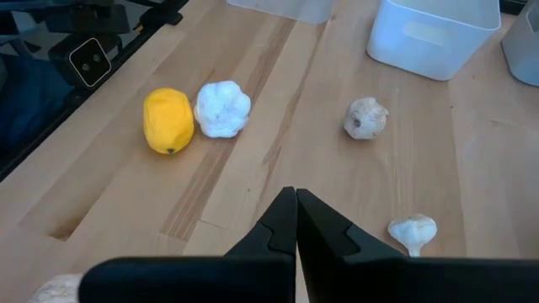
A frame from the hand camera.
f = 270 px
**Question:** If the garlic bulb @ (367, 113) were nudged slightly leftward in the image, would it get farther sideways from the yellow lemon?
**Answer:** no

**Question:** Reading the scene right to left like a line of text, which comes first, the yellow lemon or the garlic bulb?
**Answer:** the garlic bulb

